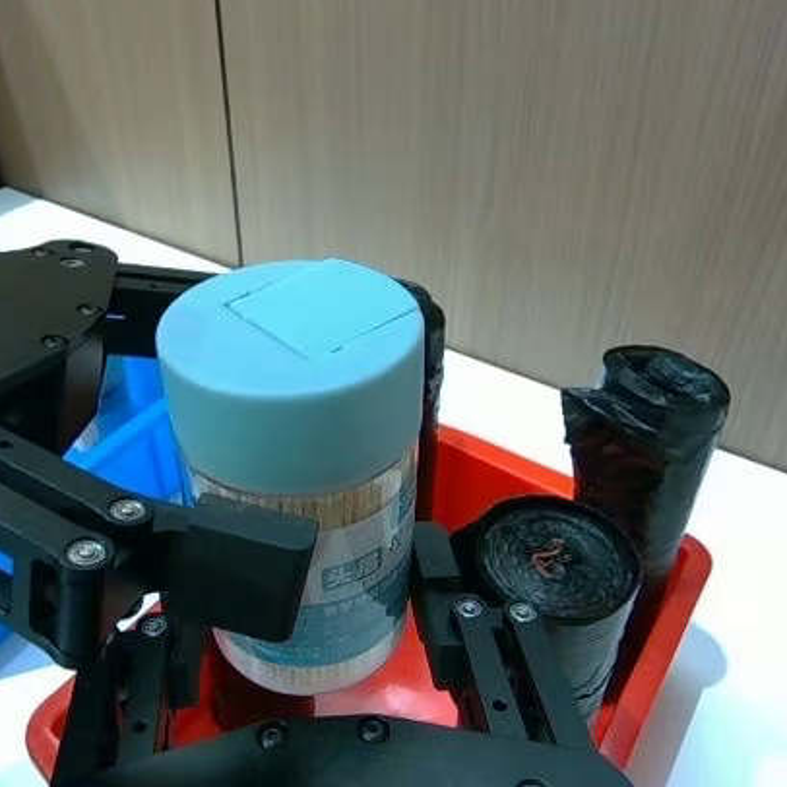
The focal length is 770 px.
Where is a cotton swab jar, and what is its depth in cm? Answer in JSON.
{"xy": [289, 359], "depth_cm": 11.6}
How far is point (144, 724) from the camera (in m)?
0.122
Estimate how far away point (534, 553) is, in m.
0.216
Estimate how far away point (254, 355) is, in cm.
11.7
